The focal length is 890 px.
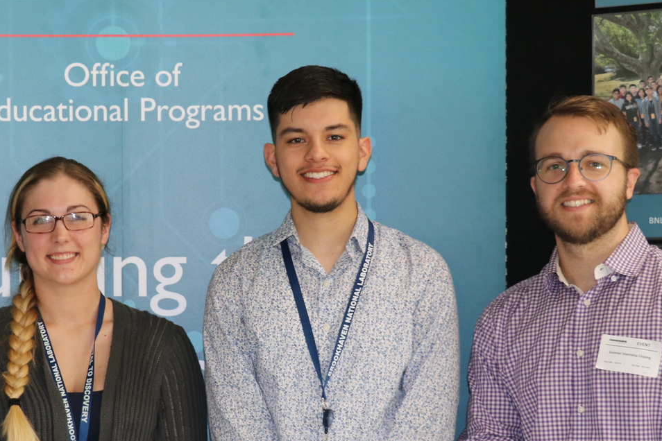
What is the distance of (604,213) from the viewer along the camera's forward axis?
7.91 ft

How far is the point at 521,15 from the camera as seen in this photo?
315 cm

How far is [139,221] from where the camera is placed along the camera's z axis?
3017 mm

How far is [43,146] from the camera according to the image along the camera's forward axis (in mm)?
2979

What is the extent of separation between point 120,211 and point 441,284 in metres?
1.16

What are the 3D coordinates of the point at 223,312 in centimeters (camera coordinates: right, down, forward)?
(-29, 25, 244)

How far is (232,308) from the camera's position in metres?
2.43

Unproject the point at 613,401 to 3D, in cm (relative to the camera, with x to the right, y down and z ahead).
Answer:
(70, 46, 232)

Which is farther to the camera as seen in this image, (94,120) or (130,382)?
(94,120)

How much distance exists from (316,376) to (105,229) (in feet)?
2.25

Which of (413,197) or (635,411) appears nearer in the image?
(635,411)

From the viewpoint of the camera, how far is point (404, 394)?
2.39 meters

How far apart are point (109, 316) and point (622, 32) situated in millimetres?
1909

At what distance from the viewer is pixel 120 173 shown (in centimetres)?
302

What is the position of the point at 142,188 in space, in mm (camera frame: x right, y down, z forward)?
(-645, -112, 3025)

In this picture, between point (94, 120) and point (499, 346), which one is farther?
point (94, 120)

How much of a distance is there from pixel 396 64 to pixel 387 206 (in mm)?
483

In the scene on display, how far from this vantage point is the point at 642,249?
2.48m

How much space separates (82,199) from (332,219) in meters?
0.67

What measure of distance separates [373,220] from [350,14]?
0.70 meters

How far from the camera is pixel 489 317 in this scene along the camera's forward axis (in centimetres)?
262
